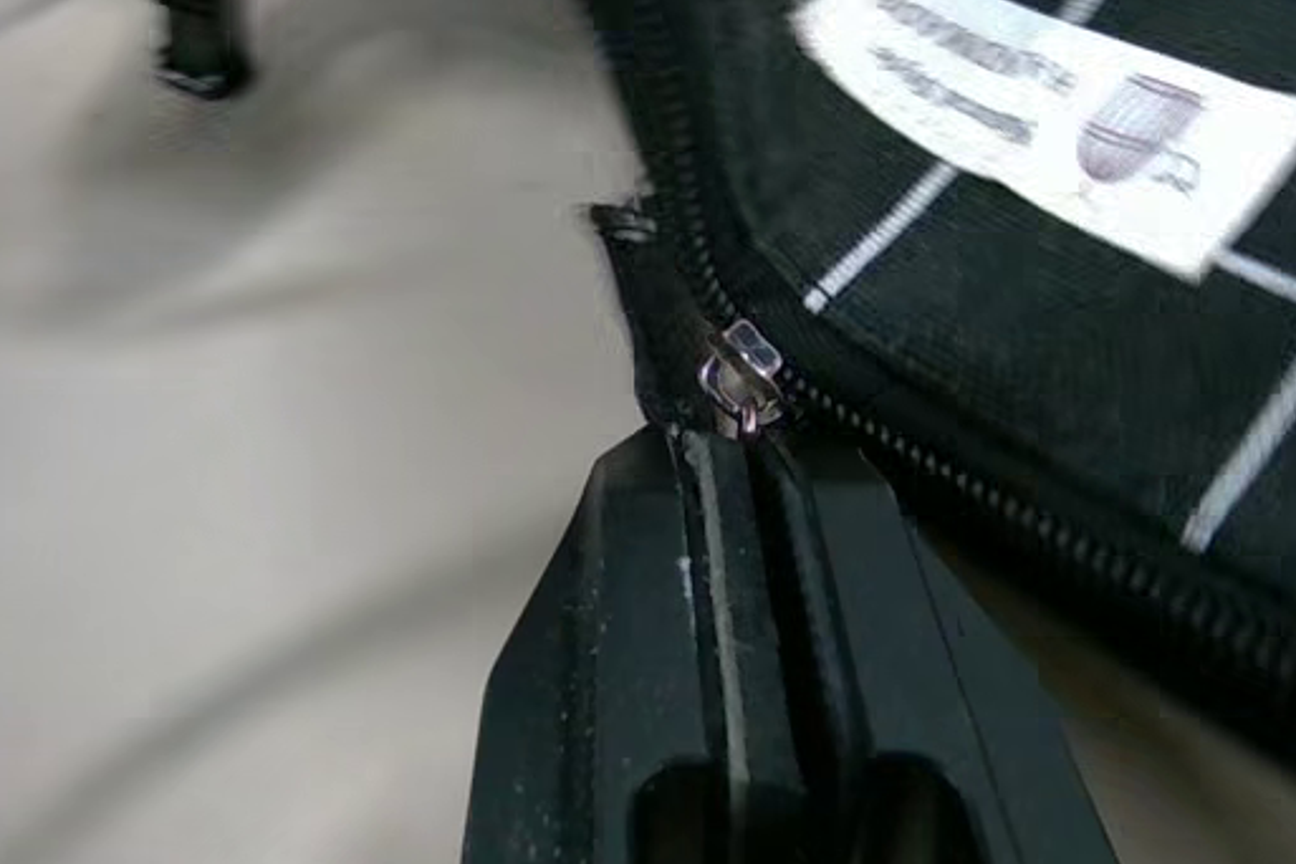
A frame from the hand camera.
the small white label z distance from camera:
99 millimetres
max dimension of the small white label:
50 millimetres
